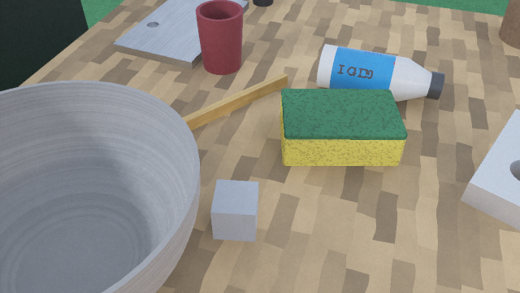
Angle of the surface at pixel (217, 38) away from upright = 3 deg
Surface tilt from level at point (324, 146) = 90 deg
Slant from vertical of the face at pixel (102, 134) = 28 deg
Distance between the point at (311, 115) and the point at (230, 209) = 5.1 inches
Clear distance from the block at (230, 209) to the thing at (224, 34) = 8.0 inches
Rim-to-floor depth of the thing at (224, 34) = 2.7 inches
